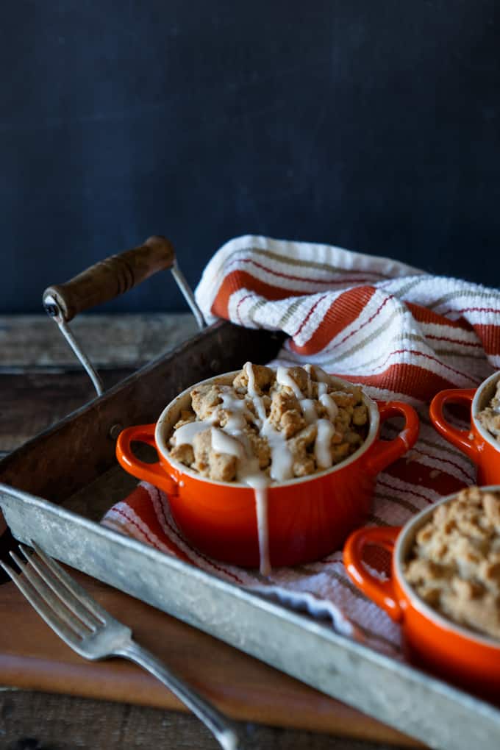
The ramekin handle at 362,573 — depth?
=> I'd estimate 493 millimetres.
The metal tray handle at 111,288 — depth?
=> I'd estimate 677 millimetres.
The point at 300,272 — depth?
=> I'd estimate 755 millimetres.
